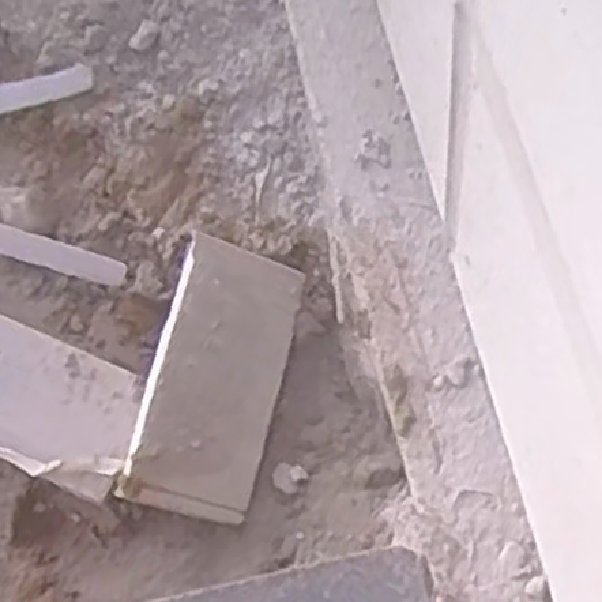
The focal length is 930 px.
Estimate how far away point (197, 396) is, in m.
0.541
